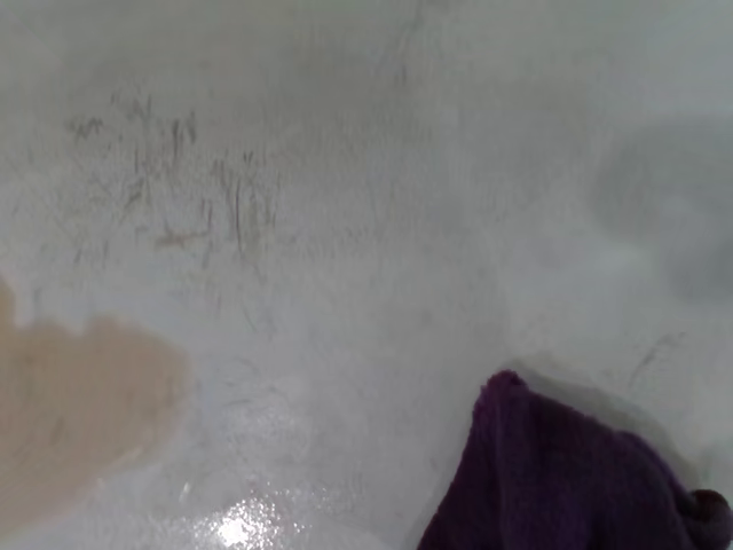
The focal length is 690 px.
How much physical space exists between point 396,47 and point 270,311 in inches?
3.41

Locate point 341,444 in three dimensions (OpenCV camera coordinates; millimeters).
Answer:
(-9, 47, 193)

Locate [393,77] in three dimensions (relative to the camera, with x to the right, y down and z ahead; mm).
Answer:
(6, -59, 206)

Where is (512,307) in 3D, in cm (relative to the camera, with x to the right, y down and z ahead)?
(3.9, 0.9, 19.4)

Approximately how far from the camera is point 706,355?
0.618 ft

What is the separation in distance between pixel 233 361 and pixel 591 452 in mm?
100

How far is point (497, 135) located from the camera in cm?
20.1

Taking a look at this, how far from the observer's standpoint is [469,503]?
18.2 centimetres

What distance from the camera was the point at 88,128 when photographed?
21.2cm

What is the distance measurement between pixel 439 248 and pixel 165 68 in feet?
0.327

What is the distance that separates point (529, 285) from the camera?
195mm

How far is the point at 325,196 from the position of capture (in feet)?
0.666

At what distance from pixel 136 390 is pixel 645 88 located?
0.169 metres

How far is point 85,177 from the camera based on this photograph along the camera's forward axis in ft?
0.688

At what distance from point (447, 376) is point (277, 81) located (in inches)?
3.96

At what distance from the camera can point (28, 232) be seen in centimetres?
20.9

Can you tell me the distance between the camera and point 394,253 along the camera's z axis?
0.199 m

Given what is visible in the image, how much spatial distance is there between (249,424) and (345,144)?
0.085 metres
